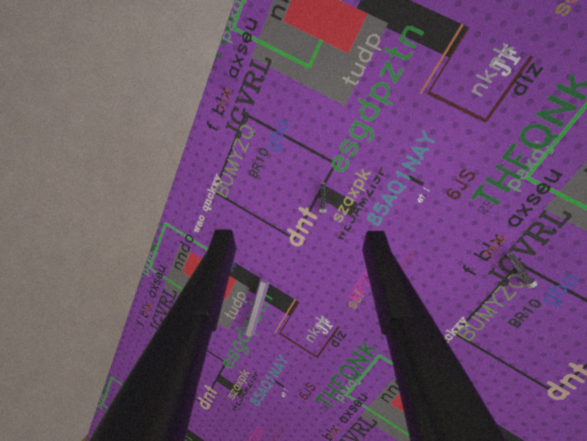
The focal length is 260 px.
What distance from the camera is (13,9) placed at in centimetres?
110.3

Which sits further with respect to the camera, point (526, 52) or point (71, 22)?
point (71, 22)

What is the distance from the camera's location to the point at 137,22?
98.5cm

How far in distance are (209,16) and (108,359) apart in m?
1.784

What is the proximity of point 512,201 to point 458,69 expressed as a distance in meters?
0.092

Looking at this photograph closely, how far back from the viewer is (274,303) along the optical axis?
23.4cm

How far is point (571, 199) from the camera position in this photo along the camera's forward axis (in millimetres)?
163

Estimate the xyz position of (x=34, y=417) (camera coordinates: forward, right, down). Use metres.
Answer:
(1.821, -1.822, 1.383)

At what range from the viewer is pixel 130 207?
1193mm

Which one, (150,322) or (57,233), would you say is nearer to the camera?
(150,322)

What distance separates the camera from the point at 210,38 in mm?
932

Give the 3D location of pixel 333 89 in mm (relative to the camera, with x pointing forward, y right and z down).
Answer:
(181, 28, -92)

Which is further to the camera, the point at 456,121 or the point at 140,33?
the point at 140,33

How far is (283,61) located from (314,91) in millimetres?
31

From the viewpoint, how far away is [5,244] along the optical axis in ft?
4.823

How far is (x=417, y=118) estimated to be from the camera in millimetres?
173

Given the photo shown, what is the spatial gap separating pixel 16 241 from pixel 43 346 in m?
0.686
